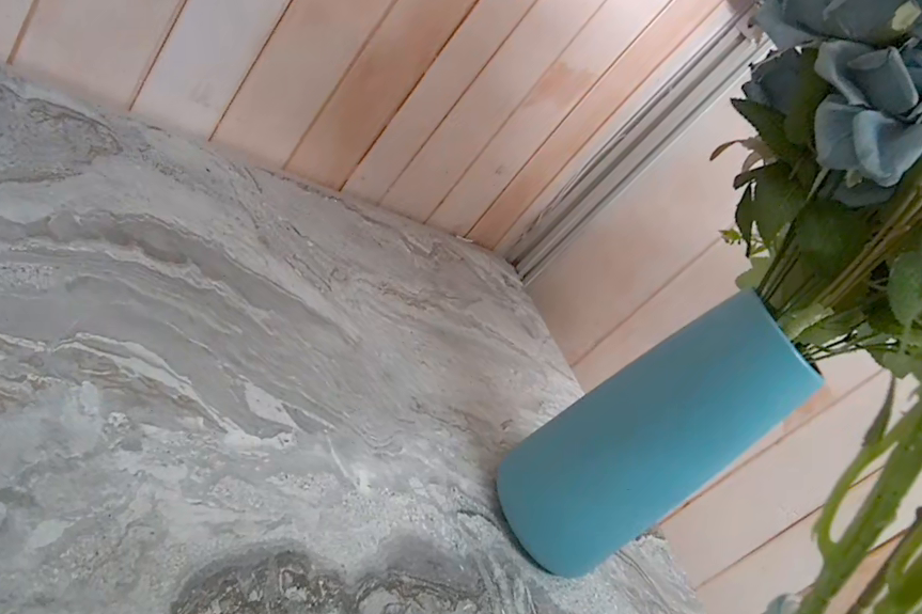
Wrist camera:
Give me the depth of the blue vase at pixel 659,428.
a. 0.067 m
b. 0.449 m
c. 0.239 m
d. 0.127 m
b
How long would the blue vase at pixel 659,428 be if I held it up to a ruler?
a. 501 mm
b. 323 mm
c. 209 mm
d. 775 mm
c
